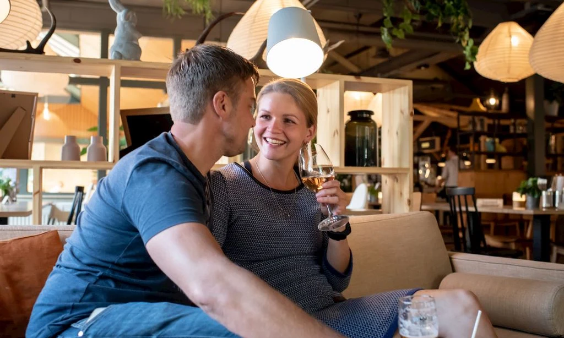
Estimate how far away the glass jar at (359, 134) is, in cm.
316.6
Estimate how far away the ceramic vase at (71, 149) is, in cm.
278.3
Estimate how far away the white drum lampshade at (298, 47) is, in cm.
243.6
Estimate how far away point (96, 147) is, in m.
2.805
